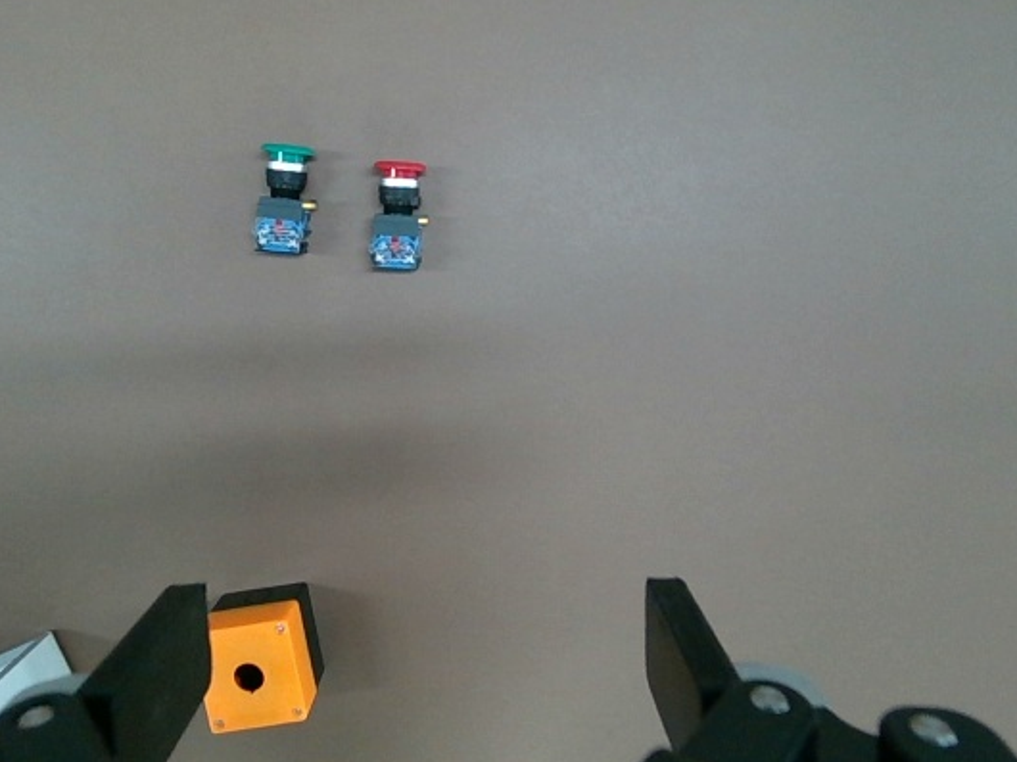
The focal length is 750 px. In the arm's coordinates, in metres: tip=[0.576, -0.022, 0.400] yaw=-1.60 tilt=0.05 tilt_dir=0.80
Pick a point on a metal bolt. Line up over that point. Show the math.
Metal bolt: pixel (929, 728)
Where the gripper would land: (478, 358)
Offset right in the image ≈ 0.072 m
Offset up in the image ≈ 0.012 m, ignoring height (the point only appears below the landing spot because of the viewpoint)
Image right, in the arm's axes = (cos(yaw), sin(yaw)) = (cos(-1.60), sin(-1.60)) = (-0.029, -1.000)
Image up, in the arm's axes = (-sin(yaw), cos(yaw)) = (1.000, -0.029)
Move = offset right * image right + offset up * image up = 0.072 * (-0.029, -1.000) + 0.012 * (1.000, -0.029) = (0.010, -0.072) m
Target = tip + move = (0.576, -0.022) + (0.010, -0.072) = (0.586, -0.094) m
Distance to move = sqrt(0.010^2 + (-0.072)^2) = 0.073 m
Lined up already (within 0.02 m)? 0.073 >= 0.02, so no
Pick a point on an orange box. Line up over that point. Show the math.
Orange box: pixel (261, 628)
Where the gripper would land: (478, 358)
Offset right in the image ≈ -0.156 m
Offset up in the image ≈ -0.188 m
Image right, in the arm's axes = (cos(yaw), sin(yaw)) = (cos(-1.60), sin(-1.60)) = (-0.029, -1.000)
Image up, in the arm's axes = (-sin(yaw), cos(yaw)) = (1.000, -0.029)
Move = offset right * image right + offset up * image up = -0.156 * (-0.029, -1.000) + (-0.188) * (1.000, -0.029) = (-0.183, 0.161) m
Target = tip + move = (0.576, -0.022) + (-0.183, 0.161) = (0.393, 0.139) m
Distance to move = sqrt((-0.183)^2 + 0.161^2) = 0.244 m
Lined up already (within 0.02 m)? 0.244 >= 0.02, so no
